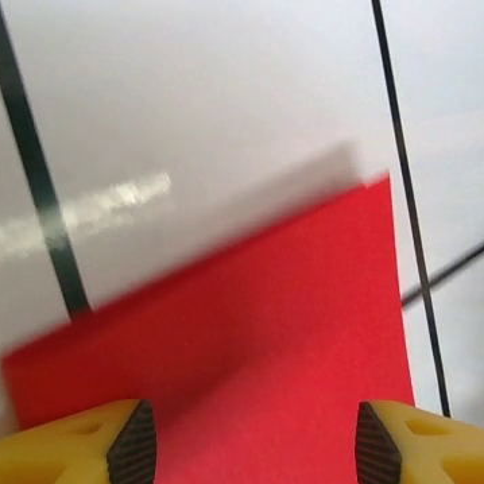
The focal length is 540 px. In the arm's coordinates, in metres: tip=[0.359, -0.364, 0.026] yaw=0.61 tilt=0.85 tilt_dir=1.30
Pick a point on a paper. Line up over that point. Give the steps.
Paper: at (263, 348)
Going straight down, the gripper lands at: (196, 402)
Gap right in the picture ≈ 0.017 m
Gap up in the picture ≈ 0.009 m
Picture right, in the arm's axes = (cos(yaw), sin(yaw)) = (cos(0.61), sin(0.61)) = (0.820, 0.573)
Picture up, in the arm's axes = (-sin(yaw), cos(yaw)) = (-0.573, 0.820)
Move = gap right × picture right + gap up × picture up = 0.017 × (0.820, 0.573) + 0.009 × (-0.573, 0.820) = (0.009, 0.017) m
Target = tip + move = (0.359, -0.364) + (0.009, 0.017) = (0.368, -0.347) m
Length of the move = √(0.009² + 0.017²) = 0.019 m
Lined up before the move (within 0.02 m)? 0.019 < 0.02, so yes
